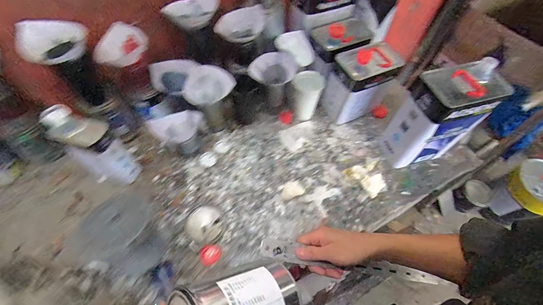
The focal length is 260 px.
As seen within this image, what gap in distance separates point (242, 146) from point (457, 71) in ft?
1.829

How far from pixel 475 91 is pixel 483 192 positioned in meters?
1.165

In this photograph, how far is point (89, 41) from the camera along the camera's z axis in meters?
0.591

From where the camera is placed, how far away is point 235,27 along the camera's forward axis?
697mm

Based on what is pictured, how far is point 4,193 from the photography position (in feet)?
2.178

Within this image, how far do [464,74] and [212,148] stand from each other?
643 mm

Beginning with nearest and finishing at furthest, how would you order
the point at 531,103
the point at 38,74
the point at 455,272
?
the point at 455,272 < the point at 38,74 < the point at 531,103

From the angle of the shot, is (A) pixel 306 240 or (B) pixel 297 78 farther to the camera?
(B) pixel 297 78

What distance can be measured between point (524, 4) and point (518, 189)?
0.917 meters

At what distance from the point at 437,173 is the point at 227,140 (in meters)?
0.611

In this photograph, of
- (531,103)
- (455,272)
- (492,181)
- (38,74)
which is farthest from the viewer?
(492,181)

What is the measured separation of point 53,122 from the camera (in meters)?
0.541

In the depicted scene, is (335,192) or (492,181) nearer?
(335,192)

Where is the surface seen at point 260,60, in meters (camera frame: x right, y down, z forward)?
(-0.030, -0.262, 0.742)

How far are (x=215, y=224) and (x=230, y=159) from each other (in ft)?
0.636

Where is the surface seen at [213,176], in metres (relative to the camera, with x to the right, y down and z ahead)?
(-0.158, 0.067, 0.713)

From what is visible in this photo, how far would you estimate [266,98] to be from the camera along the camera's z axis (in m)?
0.776

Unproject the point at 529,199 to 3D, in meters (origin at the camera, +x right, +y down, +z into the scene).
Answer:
(1.293, 0.233, 1.305)

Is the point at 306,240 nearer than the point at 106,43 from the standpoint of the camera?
Yes

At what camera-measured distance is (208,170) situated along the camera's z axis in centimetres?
71.8

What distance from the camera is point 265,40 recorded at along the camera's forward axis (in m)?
0.721

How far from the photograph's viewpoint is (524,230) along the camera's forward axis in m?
0.337

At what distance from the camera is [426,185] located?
723 mm
